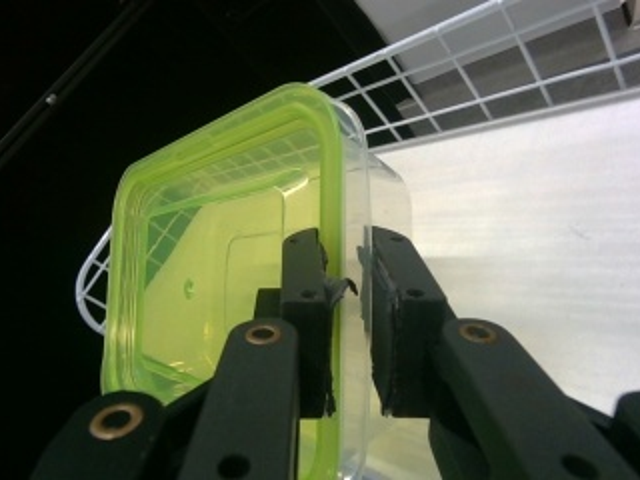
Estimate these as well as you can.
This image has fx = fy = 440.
Depth to the surface at column 77, row 387, please. Give it in centimetres. Number only. Answer: 108.1
Camera distance of the surface at column 115, row 143? Give it in centimetres. Number only. Answer: 112.5
Estimate the camera's range to the surface at column 29, row 349. Give it in centimetres. Number only. Answer: 100.9
